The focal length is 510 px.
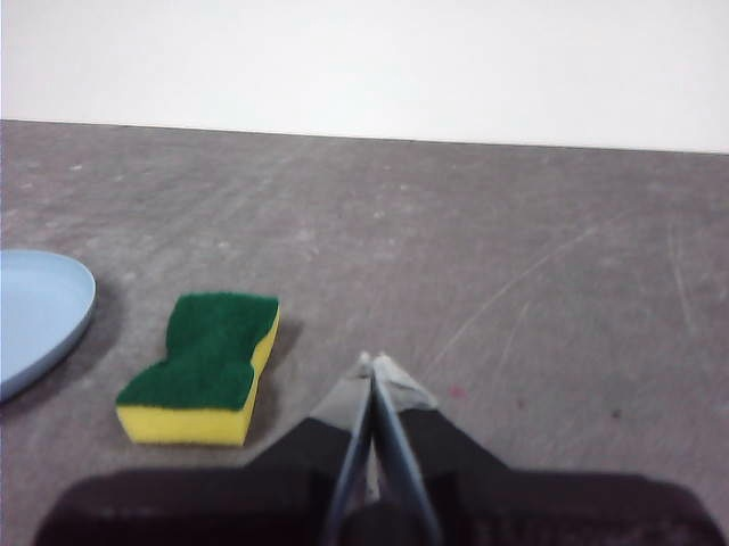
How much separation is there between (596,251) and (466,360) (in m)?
0.201

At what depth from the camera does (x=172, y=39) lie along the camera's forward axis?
754 mm

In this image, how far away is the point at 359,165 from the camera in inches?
26.31

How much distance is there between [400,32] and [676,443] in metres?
0.610

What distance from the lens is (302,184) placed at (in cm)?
60.6

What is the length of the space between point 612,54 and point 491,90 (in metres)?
0.157

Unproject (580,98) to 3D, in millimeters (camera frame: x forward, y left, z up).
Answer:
(706, -283, 238)

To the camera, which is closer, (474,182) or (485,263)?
(485,263)

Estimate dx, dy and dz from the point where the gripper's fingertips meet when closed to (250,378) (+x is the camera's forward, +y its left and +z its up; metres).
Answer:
(0.149, 0.068, -0.033)

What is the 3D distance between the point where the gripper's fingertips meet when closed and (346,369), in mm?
199

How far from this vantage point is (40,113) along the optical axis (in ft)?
2.776

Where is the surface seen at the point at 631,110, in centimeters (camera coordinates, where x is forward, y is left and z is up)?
(70.4, -35.2, 22.0)

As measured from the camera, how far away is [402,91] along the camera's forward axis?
0.740 meters

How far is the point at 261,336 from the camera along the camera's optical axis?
1.044 ft

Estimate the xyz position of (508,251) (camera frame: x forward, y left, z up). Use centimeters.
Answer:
(46.1, -12.1, 1.8)

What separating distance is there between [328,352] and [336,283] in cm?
8.5

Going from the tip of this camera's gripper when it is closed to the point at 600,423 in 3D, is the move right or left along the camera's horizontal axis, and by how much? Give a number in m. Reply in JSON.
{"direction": "right", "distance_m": 0.127}

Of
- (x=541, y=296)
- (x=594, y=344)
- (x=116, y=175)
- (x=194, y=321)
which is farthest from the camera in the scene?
(x=116, y=175)

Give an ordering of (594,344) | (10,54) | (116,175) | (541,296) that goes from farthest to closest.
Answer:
(10,54) > (116,175) > (541,296) > (594,344)

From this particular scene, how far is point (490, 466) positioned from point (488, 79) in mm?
712

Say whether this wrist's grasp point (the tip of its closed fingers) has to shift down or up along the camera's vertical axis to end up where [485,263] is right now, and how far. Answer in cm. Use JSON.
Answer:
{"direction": "up", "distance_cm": 3.3}

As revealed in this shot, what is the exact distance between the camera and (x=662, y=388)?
31.3cm

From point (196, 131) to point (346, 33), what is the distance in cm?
27.8

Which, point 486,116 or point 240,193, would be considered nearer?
point 240,193

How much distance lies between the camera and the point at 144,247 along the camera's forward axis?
471mm

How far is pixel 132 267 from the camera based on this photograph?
0.439 metres

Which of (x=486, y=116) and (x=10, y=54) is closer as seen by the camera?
(x=486, y=116)
